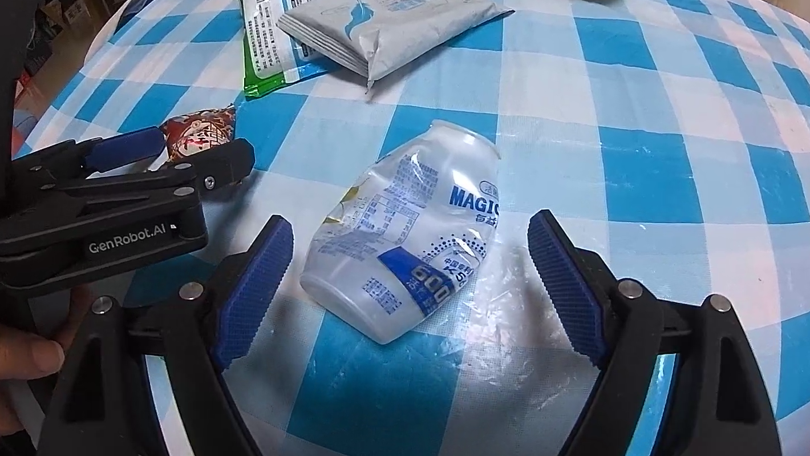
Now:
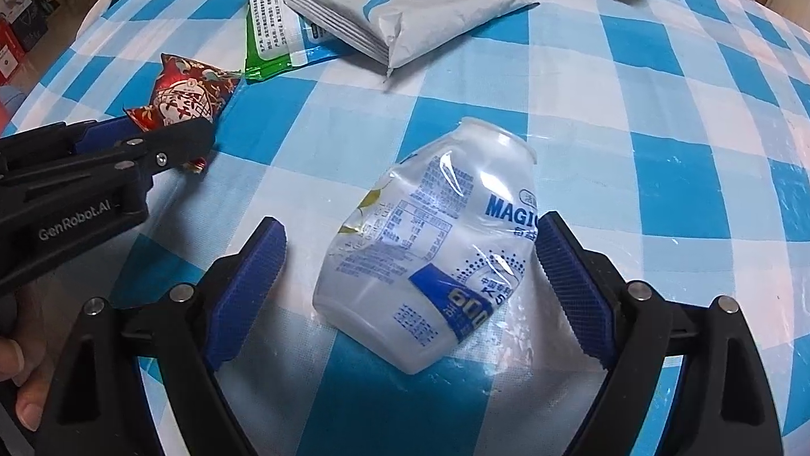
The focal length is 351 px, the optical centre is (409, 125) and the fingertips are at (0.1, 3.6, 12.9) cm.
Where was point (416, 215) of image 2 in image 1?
[389, 206]
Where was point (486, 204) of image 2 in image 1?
[450, 195]
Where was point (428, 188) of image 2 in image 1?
[400, 183]
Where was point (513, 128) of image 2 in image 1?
[482, 128]
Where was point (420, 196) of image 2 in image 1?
[393, 190]
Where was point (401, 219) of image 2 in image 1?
[375, 210]
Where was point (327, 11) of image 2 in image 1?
[314, 31]
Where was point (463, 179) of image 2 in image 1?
[429, 174]
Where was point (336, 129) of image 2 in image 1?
[325, 137]
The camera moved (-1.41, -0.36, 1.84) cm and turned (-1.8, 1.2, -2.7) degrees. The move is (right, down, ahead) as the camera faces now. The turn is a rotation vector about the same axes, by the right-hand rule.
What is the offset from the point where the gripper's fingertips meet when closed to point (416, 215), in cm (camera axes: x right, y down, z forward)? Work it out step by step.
In image 1: (389, 206)
Lens distortion: small
Corrected for the turn = (389, 206) rotated by (1.8, -1.2, 2.7) degrees = (378, 193)
Shift in x = 378 - 416 = -38 px
Pixels from centre = 378 - 409 = -31 px
Depth = (focal length * move right - pixels from centre * move ahead) / shift = (351 * (-1.41) - (-31) * 1.84) / (-38) = (-494.91 - (-57.04)) / (-38) = -437.87 / (-38) = 11.5 cm
Right of the camera = (x - centre x) * depth / focal length = (416 - 409) * 11.5 / 351 = 0.2 cm
Down from the camera = (y - centre y) * depth / focal length = (215 - 125) * 11.5 / 351 = 2.9 cm
From the fingertips = (right, down, depth) - fingertips = (0.2, 2.9, 11.5) - (0.1, 3.6, 12.9) = (0.1, -0.7, -1.4) cm
Between the fingers? yes
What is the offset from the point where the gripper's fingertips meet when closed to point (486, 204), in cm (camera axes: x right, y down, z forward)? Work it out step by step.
In image 1: (450, 195)
Lens distortion: small
Corrected for the turn = (450, 195) rotated by (1.8, -1.2, 2.7) degrees = (439, 185)
Shift in x = 439 - 486 = -47 px
Pixels from centre = 439 - 409 = 30 px
Depth = (focal length * move right - pixels from centre * move ahead) / shift = (351 * (-1.41) - 30 * 1.84) / (-47) = (-494.91 - 55.2) / (-47) = -550.11 / (-47) = 11.7 cm
Right of the camera = (x - centre x) * depth / focal length = (486 - 409) * 11.7 / 351 = 2.6 cm
Down from the camera = (y - centre y) * depth / focal length = (204 - 125) * 11.7 / 351 = 2.6 cm
From the fingertips = (right, down, depth) - fingertips = (2.6, 2.6, 11.7) - (0.1, 3.6, 12.9) = (2.5, -1.0, -1.2) cm
Between the fingers? maybe
